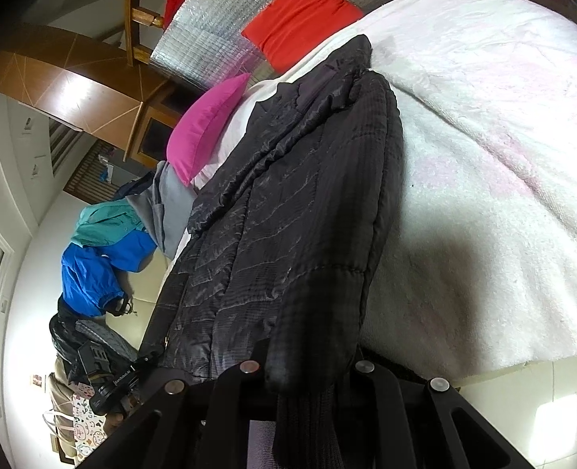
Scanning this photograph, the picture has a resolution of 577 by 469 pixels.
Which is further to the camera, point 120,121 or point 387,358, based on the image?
point 120,121

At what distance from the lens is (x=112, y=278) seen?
714mm

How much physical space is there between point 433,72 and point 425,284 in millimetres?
235

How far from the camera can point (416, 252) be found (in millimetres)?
149

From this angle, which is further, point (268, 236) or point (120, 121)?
point (120, 121)

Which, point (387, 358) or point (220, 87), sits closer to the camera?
point (387, 358)

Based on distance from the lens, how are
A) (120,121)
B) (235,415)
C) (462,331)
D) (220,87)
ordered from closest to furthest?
(235,415) → (462,331) → (220,87) → (120,121)

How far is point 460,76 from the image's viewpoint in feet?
0.54

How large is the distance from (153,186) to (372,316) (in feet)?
3.34

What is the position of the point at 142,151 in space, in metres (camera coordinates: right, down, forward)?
(-0.792, -0.462, 1.111)

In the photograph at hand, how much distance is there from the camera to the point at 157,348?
0.35 metres

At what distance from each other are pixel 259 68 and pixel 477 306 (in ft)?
3.95

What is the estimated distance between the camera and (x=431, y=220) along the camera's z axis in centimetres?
15.0

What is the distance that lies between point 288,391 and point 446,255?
0.408 ft

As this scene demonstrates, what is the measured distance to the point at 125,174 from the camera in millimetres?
3487

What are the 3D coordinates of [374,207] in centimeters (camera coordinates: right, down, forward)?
(4.4, -1.4, 12.1)

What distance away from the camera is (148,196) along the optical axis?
0.96 metres

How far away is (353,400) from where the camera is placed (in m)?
0.07

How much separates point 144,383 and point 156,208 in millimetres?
736

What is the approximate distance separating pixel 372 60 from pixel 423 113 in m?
0.20

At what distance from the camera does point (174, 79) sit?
0.96m

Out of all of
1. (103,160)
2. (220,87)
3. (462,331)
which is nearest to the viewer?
(462,331)

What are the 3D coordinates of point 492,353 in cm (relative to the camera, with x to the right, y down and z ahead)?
(10.8, 6.1, 8.5)
